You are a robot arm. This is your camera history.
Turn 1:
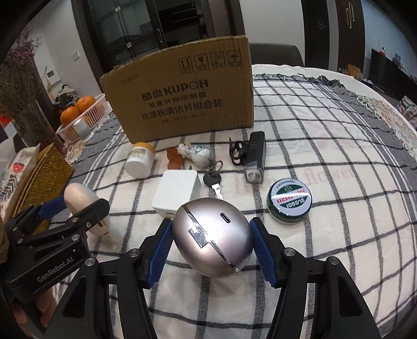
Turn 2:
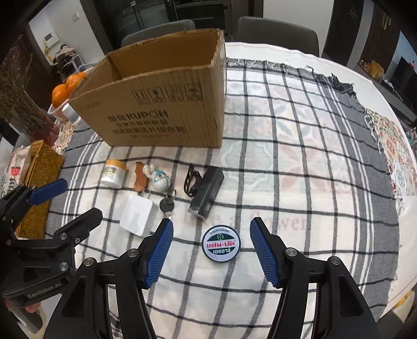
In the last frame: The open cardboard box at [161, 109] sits 17.7 cm from the camera.
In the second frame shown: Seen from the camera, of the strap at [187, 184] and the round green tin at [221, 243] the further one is the strap.
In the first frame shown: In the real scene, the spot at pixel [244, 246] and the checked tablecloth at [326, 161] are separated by 18.1 cm, point to point.
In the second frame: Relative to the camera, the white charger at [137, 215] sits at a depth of 20.4 cm.
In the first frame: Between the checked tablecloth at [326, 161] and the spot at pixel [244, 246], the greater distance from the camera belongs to the checked tablecloth at [326, 161].
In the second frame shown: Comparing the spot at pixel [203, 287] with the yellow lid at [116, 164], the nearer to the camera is the spot at pixel [203, 287].
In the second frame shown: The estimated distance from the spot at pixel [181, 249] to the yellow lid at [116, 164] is 16.6 cm.
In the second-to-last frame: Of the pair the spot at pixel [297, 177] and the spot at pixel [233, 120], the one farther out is the spot at pixel [233, 120].
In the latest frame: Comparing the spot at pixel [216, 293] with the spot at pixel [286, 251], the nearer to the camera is the spot at pixel [286, 251].
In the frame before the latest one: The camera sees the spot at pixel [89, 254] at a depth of 7.6 cm.
